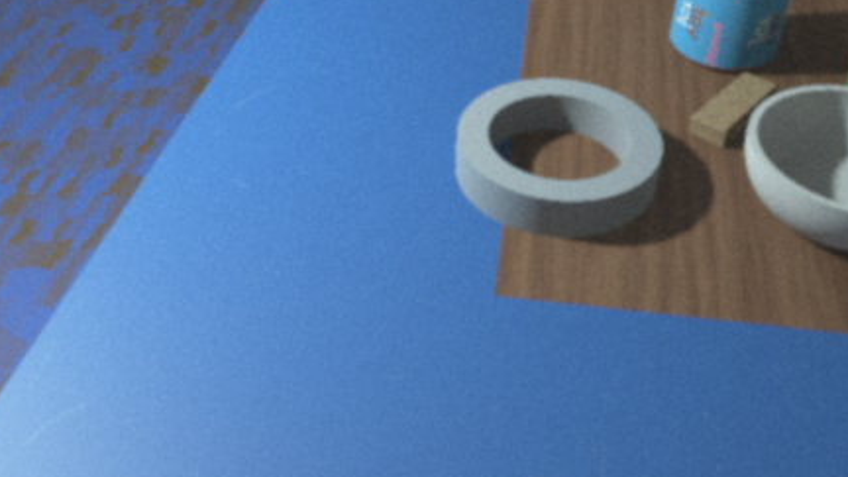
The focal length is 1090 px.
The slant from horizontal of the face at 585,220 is 90 deg.
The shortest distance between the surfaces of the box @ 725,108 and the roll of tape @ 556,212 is 3.3 cm.
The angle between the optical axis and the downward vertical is 48 deg.
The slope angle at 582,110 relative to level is 89 deg.
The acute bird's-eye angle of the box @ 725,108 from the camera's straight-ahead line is 40 deg.
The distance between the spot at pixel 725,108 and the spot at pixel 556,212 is 14.4 cm.
